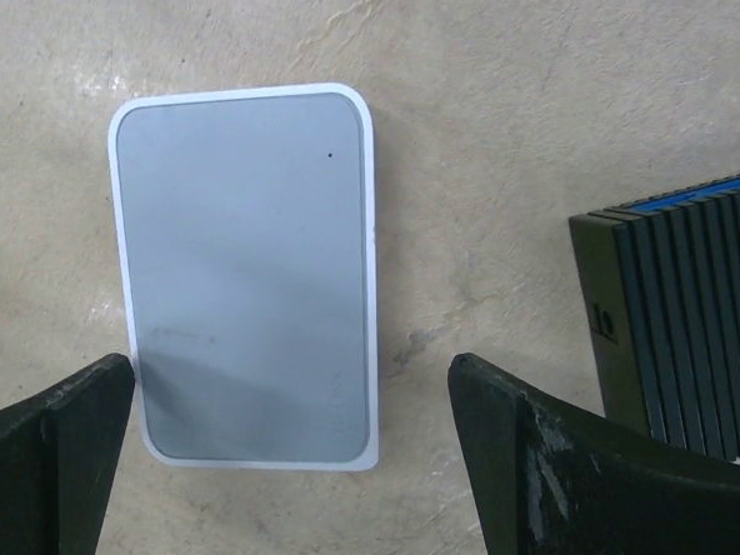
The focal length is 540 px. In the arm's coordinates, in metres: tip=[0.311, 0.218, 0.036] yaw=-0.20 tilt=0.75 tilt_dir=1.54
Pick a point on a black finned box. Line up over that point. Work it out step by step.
Black finned box: pixel (706, 300)
Spot straight below the gripper: (290, 401)
Error right in the image: about 0.099 m
Error up in the image: about 0.028 m
Image right, in the arm's axes = (cos(yaw), sin(yaw)) = (cos(-0.20), sin(-0.20)) = (0.980, -0.199)
Image up, in the arm's axes = (-sin(yaw), cos(yaw)) = (0.199, 0.980)
Move = error right * image right + error up * image up = 0.099 * (0.980, -0.199) + 0.028 * (0.199, 0.980) = (0.103, 0.008) m
Goal = tip + move = (0.311, 0.218) + (0.103, 0.008) = (0.414, 0.226) m
Distance to move = sqrt(0.103^2 + 0.008^2) = 0.103 m
Lined up before the move (within 0.02 m)? 0.103 >= 0.02, so no
